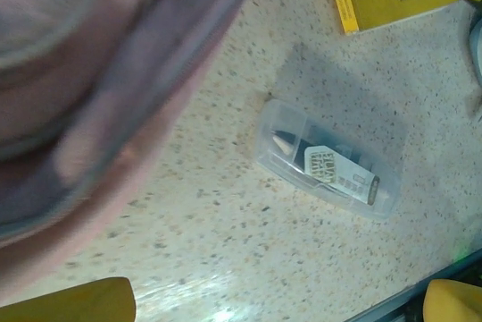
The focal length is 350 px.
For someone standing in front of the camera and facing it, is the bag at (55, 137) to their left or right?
Right

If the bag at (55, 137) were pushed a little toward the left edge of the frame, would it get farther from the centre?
Yes

